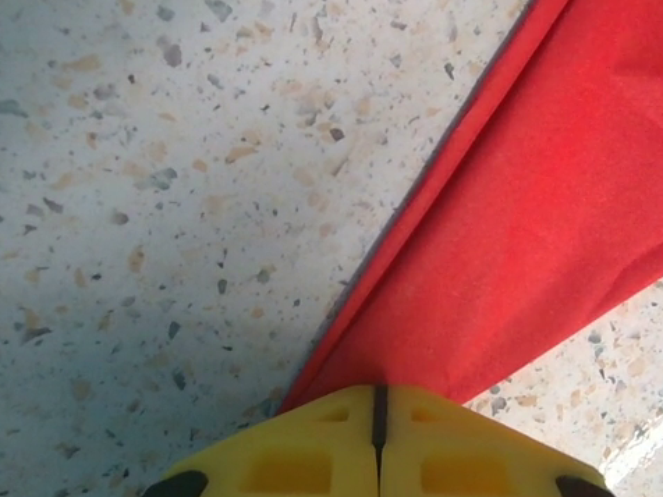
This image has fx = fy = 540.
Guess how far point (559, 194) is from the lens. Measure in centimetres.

The depth is 9.2 cm.

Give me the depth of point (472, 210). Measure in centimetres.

Looks like 9.1 cm.

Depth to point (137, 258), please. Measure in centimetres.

8.5 cm from the camera.

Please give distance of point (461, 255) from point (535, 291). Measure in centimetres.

They're about 1.6 cm apart.

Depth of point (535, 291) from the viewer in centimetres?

9.5 cm from the camera.

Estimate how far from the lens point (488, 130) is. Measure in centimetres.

Roughly 9.0 cm.

